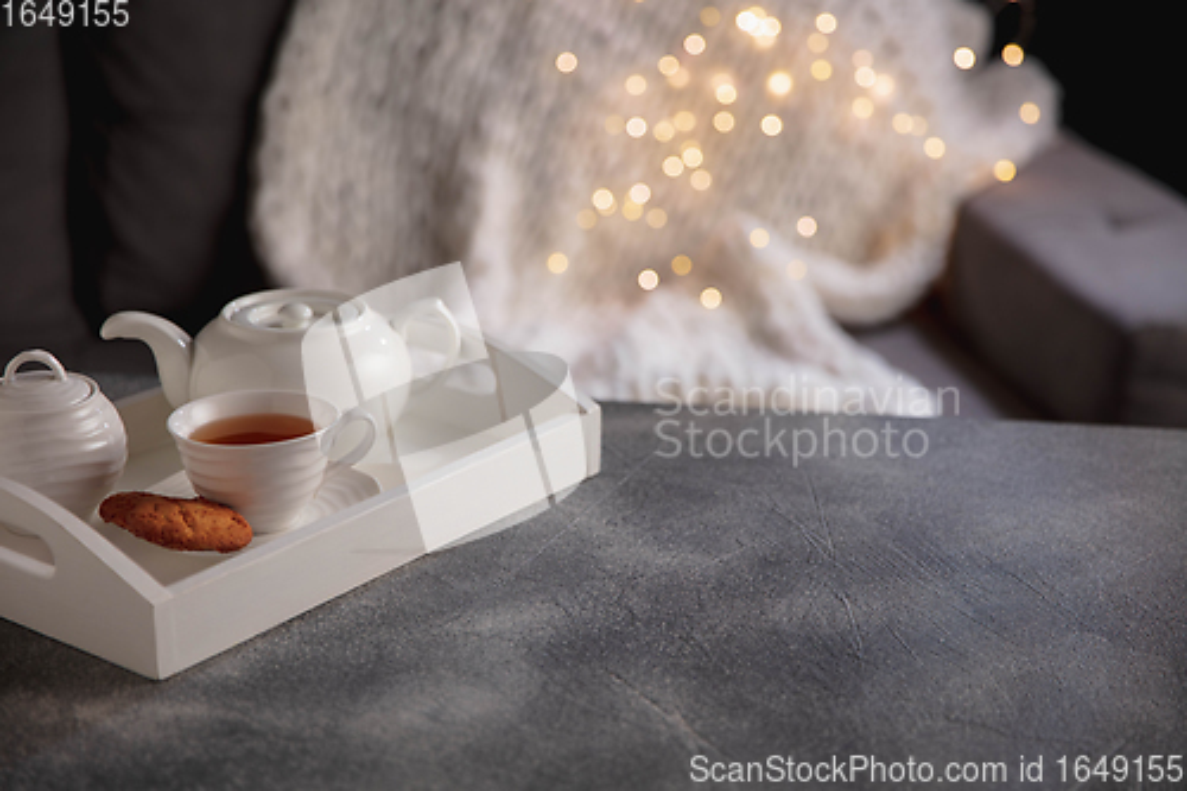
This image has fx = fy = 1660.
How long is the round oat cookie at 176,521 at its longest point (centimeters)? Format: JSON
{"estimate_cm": 8.4}
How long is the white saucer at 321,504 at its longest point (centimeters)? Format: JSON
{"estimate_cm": 13.8}
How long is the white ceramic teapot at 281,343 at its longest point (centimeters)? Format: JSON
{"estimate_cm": 22.3}
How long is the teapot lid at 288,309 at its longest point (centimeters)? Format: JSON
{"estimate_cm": 8.3}
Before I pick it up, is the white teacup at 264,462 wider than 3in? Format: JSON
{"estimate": true}
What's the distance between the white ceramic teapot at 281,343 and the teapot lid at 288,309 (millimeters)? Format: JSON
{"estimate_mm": 31}
